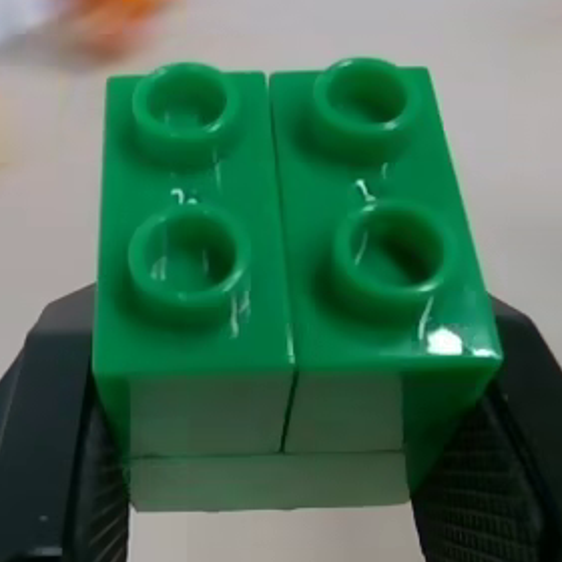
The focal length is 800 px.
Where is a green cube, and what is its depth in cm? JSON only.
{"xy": [193, 334], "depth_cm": 6.8}
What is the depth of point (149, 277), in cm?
6.6
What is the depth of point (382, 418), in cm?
7.4
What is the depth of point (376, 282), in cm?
6.6
